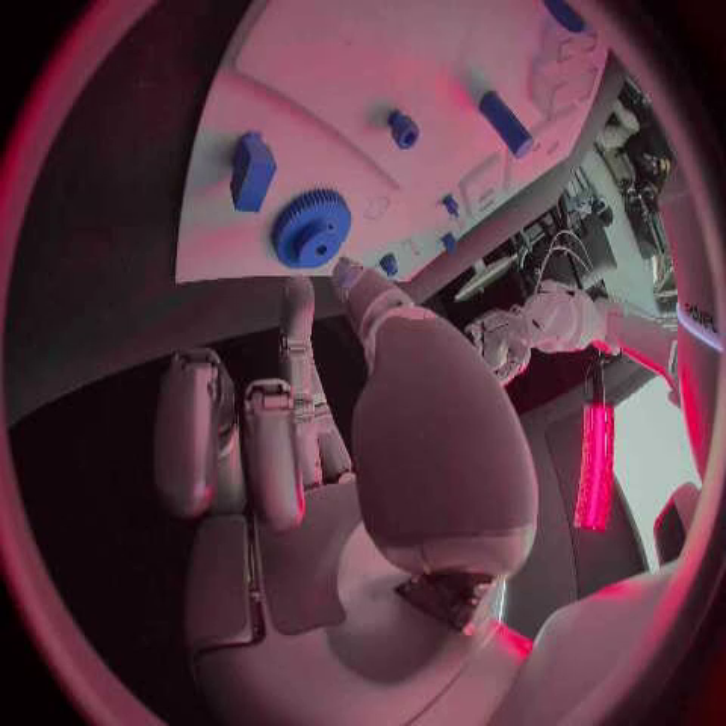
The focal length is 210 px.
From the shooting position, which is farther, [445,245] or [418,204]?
[445,245]

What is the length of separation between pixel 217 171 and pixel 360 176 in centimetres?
9.4

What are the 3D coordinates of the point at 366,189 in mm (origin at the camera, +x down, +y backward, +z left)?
(-107, -138, -7)

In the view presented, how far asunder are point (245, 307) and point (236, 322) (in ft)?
0.085

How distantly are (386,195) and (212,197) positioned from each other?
5.28 inches

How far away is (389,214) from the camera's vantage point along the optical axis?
18.0 cm

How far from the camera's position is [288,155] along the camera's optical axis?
0.278 feet

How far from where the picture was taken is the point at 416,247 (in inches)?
11.00

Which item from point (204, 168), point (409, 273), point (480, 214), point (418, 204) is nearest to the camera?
point (204, 168)

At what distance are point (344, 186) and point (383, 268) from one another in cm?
14.2

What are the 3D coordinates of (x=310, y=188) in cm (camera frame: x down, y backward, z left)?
(-9.0, -11.3, 3.1)

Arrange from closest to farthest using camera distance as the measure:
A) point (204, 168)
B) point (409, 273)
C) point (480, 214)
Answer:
point (204, 168), point (480, 214), point (409, 273)

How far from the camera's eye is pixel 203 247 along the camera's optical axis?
102 mm

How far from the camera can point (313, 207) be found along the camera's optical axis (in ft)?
0.378

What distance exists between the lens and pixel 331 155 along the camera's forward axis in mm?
98

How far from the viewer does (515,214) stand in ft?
1.125

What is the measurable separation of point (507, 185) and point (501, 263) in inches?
56.02

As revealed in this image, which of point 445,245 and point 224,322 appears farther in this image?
point 445,245

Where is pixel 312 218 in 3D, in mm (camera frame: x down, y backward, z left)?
(-76, -122, 30)

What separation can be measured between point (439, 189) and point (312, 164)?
14.6 cm

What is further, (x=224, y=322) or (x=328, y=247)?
(x=224, y=322)

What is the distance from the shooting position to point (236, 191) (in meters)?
0.071

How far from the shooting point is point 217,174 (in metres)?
0.071
